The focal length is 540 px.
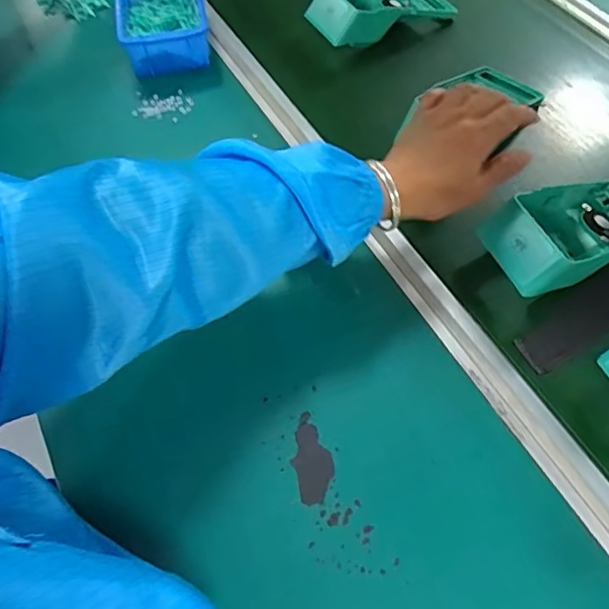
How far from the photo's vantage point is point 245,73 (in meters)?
0.629

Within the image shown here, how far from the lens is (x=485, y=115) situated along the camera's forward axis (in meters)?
0.420

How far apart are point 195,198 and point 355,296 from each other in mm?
171

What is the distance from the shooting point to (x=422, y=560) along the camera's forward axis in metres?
0.361

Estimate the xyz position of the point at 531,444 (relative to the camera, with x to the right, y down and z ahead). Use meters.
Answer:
(0.168, 0.104, 0.401)

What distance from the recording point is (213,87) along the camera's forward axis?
59.4 cm

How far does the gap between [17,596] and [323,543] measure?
199mm

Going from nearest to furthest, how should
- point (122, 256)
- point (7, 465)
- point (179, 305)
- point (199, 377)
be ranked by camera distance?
point (7, 465) → point (122, 256) → point (179, 305) → point (199, 377)

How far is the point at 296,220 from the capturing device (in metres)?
0.367

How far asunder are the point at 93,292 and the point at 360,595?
0.249 metres

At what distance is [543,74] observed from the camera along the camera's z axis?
136.0cm

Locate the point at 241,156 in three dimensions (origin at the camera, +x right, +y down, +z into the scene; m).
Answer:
(-0.044, -0.104, 0.372)

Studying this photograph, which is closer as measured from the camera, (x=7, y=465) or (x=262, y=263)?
(x=7, y=465)

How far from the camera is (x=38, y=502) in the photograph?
287 millimetres

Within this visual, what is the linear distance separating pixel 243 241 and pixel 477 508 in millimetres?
244

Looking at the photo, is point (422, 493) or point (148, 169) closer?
point (148, 169)

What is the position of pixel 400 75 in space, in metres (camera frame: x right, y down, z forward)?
(0.121, -0.290, 0.665)

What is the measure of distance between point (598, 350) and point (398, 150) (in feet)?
0.722

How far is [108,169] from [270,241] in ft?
0.363

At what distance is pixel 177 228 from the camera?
1.048ft

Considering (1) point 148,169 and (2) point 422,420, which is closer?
(1) point 148,169

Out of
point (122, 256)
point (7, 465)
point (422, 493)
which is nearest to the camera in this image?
point (7, 465)

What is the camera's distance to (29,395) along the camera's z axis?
0.319m
